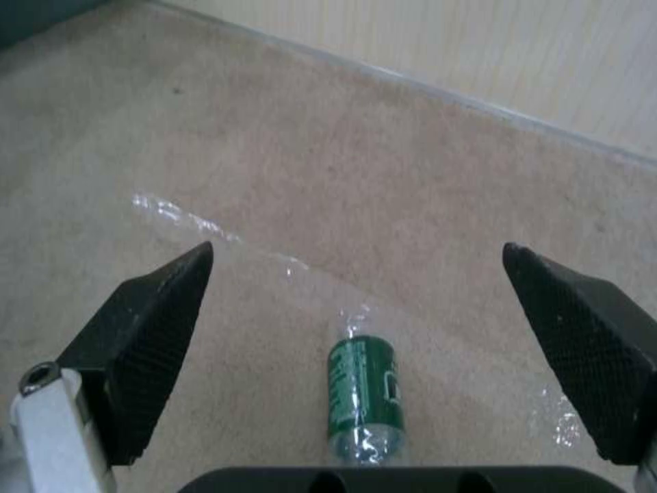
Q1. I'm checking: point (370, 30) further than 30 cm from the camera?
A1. yes

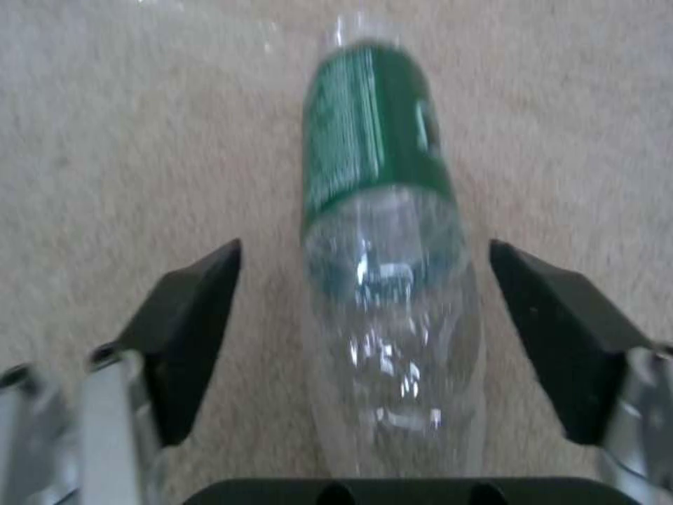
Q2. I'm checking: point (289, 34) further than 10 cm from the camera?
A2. yes

